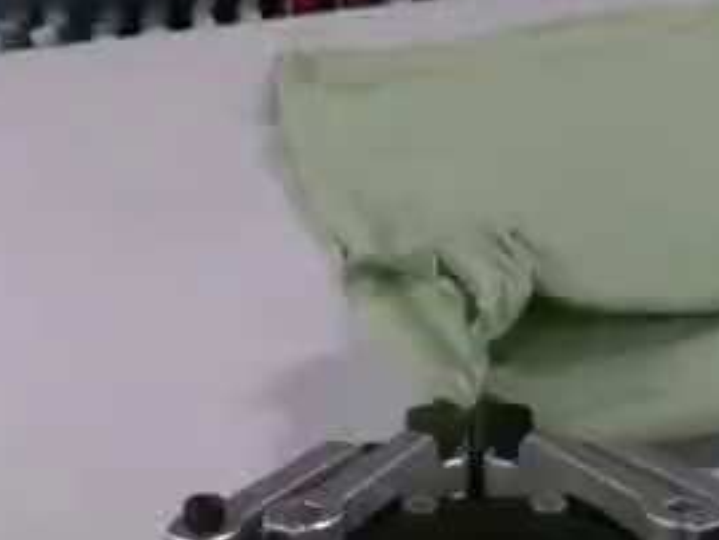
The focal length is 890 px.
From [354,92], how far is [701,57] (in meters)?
0.189

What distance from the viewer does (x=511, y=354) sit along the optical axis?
29.8 centimetres

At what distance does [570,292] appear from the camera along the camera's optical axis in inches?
12.15

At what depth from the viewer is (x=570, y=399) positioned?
27.6 centimetres

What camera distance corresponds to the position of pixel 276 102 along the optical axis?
1.543 feet

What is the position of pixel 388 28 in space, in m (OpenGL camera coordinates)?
(0.019, 0.153, -0.548)

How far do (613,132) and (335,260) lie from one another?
15.7 centimetres

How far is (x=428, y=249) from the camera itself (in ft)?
1.110

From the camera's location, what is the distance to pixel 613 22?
510mm

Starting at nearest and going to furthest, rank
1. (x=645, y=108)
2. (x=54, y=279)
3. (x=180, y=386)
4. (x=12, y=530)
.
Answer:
1. (x=12, y=530)
2. (x=180, y=386)
3. (x=54, y=279)
4. (x=645, y=108)

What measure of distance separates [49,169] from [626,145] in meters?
0.276

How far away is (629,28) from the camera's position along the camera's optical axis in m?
0.499

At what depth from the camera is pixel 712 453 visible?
264 millimetres

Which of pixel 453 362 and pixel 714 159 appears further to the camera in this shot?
pixel 714 159

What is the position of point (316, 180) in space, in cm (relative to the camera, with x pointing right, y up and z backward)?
(-1.8, 4.0, -39.4)

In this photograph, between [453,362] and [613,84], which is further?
[613,84]

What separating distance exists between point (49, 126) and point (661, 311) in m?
0.334

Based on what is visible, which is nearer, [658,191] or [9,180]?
[658,191]

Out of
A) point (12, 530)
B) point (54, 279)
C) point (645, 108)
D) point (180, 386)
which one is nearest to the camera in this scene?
point (12, 530)

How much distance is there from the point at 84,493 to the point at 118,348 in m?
0.065

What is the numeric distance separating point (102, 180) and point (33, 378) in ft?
0.450

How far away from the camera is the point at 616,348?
292mm

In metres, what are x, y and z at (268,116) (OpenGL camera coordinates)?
(-0.047, 0.081, -0.460)
